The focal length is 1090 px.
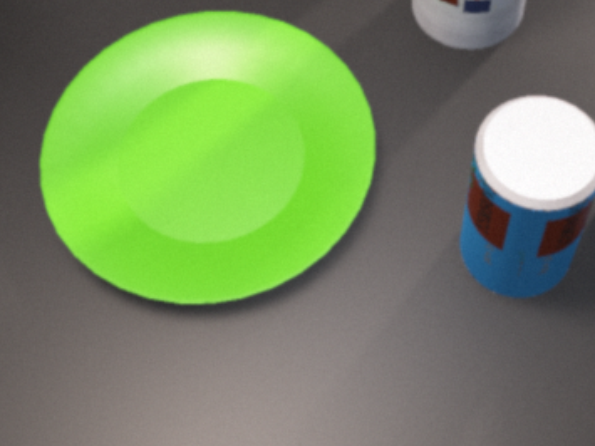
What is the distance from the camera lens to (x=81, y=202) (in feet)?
2.188

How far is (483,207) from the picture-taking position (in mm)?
561

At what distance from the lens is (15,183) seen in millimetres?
690

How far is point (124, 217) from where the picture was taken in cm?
66.8

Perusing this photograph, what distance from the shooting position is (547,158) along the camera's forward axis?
53.7 cm

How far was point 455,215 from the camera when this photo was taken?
2.171 ft
